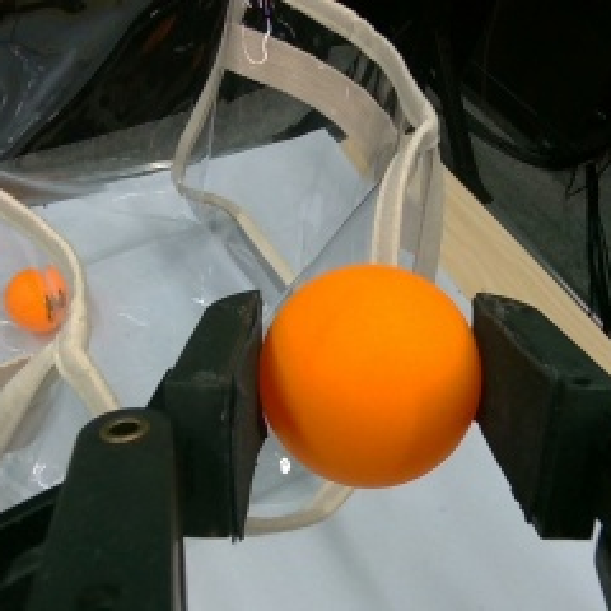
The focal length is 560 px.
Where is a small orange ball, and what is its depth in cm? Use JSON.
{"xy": [36, 291], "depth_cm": 32.7}
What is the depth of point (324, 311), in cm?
8.7
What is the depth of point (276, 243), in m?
0.42
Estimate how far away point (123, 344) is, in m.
0.35
